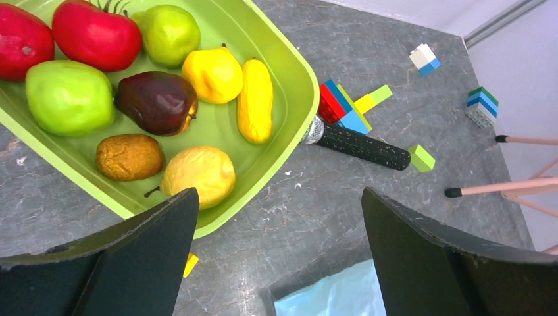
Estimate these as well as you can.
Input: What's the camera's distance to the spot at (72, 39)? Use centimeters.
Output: About 28.6cm
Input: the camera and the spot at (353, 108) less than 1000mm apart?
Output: Yes
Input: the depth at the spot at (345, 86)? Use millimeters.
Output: About 531mm
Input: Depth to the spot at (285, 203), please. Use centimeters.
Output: About 41.5cm
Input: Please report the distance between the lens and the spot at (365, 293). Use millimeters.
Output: About 419mm
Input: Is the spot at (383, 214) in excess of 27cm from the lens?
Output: No
